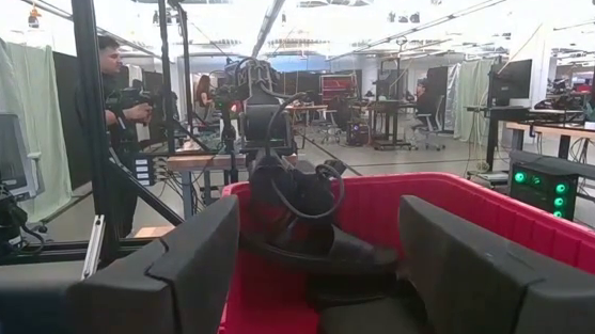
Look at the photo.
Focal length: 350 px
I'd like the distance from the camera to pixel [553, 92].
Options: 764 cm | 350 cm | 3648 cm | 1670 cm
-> 350 cm
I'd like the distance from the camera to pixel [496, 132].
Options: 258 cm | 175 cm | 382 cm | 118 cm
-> 382 cm
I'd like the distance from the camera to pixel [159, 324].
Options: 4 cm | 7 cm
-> 7 cm
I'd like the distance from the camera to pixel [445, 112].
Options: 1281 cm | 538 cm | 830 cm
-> 538 cm
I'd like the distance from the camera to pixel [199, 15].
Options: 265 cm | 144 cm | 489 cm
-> 489 cm
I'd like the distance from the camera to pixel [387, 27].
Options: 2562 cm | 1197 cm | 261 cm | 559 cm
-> 559 cm
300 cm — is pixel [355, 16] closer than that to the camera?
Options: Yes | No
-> No
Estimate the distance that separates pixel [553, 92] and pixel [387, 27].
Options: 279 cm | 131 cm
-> 279 cm
